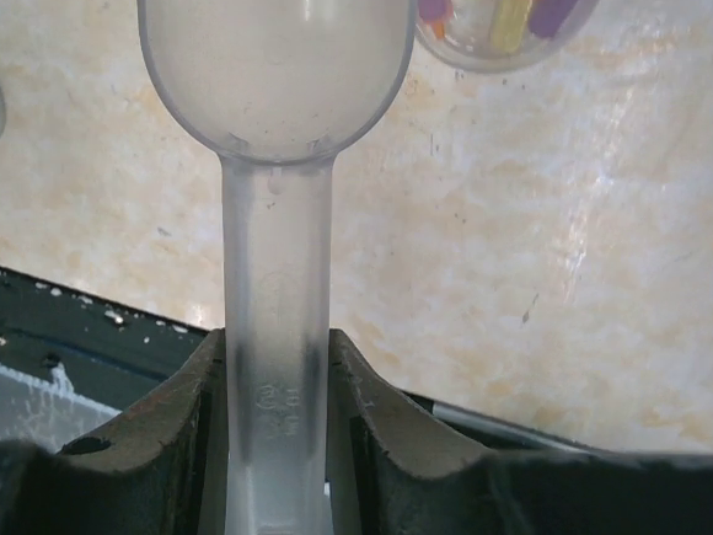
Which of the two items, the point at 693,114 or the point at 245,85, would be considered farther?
the point at 693,114

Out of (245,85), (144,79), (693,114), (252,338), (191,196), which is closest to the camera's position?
(245,85)

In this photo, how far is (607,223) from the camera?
1.033 ft

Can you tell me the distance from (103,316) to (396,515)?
0.453 m

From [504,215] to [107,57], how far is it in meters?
0.278

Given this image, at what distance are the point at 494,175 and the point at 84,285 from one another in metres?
0.343

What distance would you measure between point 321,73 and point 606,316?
294mm

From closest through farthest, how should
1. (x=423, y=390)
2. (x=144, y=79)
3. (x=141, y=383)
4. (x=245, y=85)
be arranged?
(x=245, y=85) → (x=144, y=79) → (x=423, y=390) → (x=141, y=383)

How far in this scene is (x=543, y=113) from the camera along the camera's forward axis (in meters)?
0.297

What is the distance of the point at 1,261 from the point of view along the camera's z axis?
449 mm

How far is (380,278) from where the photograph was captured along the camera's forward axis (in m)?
0.364

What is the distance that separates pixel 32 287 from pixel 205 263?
0.189 m

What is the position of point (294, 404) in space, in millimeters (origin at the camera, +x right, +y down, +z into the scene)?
(-15, 33, 126)

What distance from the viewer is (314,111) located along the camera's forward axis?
10.2 cm

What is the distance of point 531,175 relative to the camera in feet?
1.026

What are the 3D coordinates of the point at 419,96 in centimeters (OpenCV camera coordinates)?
(3.5, -9.7, 30.7)

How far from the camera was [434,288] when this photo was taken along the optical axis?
358mm

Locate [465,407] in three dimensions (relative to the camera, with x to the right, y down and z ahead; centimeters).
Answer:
(7.7, 10.1, 39.4)

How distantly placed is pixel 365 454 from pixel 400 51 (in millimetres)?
75

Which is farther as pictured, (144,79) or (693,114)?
(144,79)

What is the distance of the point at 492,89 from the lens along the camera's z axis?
0.976ft

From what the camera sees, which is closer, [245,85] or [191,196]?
[245,85]

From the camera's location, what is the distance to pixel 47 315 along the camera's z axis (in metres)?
0.461
